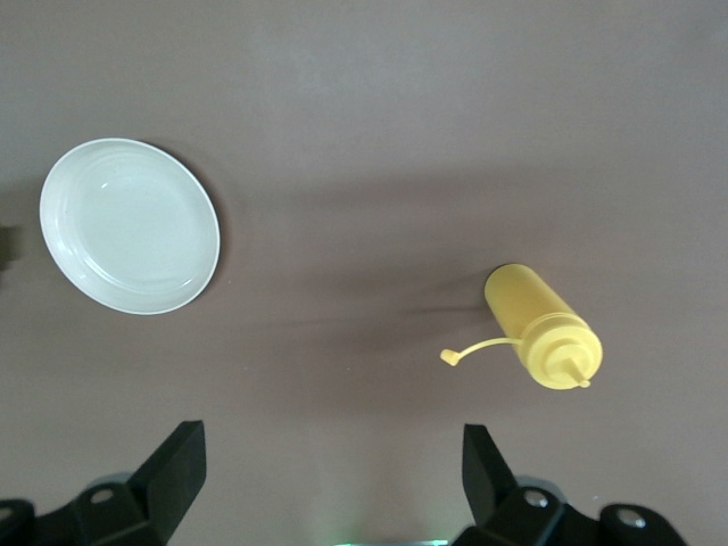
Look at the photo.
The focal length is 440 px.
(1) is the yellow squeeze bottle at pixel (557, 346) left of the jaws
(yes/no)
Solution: No.
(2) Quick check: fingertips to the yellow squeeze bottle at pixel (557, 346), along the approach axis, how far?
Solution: Approx. 188 mm.
